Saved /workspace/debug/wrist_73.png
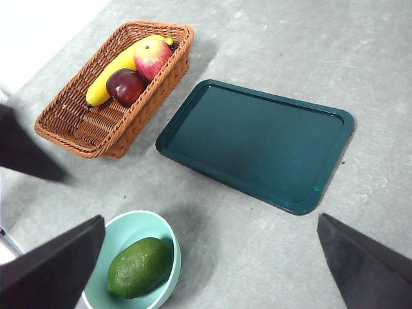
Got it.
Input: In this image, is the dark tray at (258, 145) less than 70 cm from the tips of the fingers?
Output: Yes.
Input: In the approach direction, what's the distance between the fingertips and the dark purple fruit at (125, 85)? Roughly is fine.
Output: It's 39 cm.
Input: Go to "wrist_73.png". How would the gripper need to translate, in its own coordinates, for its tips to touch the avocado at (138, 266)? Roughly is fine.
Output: It's 8 cm to the left, 17 cm down and 16 cm forward.
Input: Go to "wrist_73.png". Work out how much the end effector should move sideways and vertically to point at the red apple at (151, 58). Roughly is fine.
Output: You'd go 10 cm to the left and 4 cm up.
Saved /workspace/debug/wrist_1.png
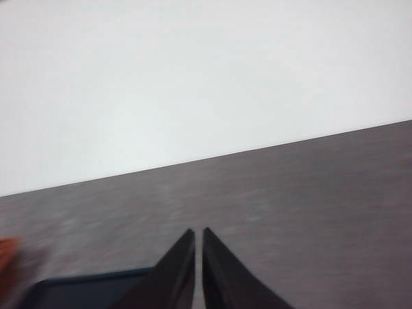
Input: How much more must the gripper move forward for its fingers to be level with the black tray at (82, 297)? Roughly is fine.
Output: That'd be 26 cm.
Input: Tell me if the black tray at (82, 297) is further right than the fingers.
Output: No.
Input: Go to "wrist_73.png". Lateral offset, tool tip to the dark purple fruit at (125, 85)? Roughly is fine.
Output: Roughly 14 cm to the left for the dark purple fruit at (125, 85).
